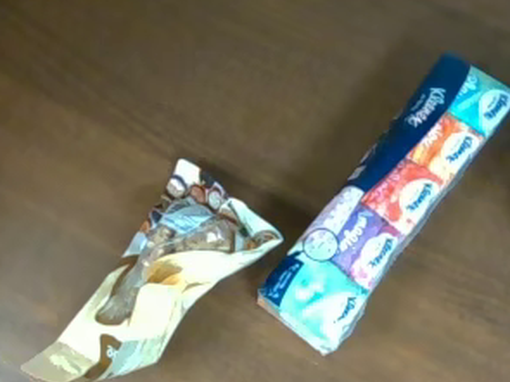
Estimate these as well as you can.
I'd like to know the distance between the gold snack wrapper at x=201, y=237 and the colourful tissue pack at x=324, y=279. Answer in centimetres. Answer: 9.9 centimetres
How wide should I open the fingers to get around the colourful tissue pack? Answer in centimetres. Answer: 6.9 centimetres
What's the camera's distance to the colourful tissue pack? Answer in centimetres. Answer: 42.0 centimetres
